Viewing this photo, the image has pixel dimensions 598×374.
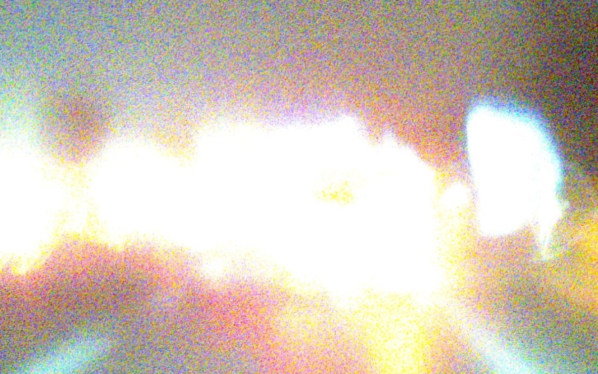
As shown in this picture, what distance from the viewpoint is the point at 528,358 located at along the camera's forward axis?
1971 centimetres

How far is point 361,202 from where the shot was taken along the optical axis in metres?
26.7

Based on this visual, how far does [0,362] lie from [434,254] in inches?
380

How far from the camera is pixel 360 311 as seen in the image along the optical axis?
26.8 metres

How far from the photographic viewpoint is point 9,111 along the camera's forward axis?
50.0m

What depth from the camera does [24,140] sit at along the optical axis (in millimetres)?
50059

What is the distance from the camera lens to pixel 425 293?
2659cm

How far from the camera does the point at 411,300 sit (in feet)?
87.5

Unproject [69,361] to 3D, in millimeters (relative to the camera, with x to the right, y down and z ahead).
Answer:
(-1847, 1394, 17840)

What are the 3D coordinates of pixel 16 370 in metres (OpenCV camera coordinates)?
(-2.27, 1.47, 17.81)

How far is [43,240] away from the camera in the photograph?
165 ft

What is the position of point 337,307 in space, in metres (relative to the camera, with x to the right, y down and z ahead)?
(0.47, 1.44, 26.54)

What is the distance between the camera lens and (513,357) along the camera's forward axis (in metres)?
19.6
